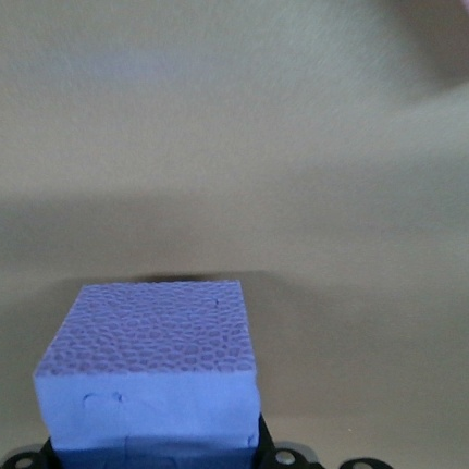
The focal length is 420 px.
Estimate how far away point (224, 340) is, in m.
0.118
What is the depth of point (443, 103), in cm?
15.6
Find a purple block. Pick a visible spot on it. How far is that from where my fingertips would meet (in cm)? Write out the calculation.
Where the fingertips would meet: pixel (166, 416), depth ≈ 16.4 cm
Purple block: pixel (146, 372), depth ≈ 10.3 cm
Forward = object depth - fingertip depth = 10.3 - 16.4 = -6.1 cm
Right of the fingertips ≈ -0.1 cm
Down from the fingertips ≈ -3.3 cm
Straight-line distance = sqrt(forward^2 + right^2 + down^2) = sqrt((-6.1)^2 + (-0.1)^2 + (-3.3)^2) = 6.9 cm
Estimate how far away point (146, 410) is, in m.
0.106
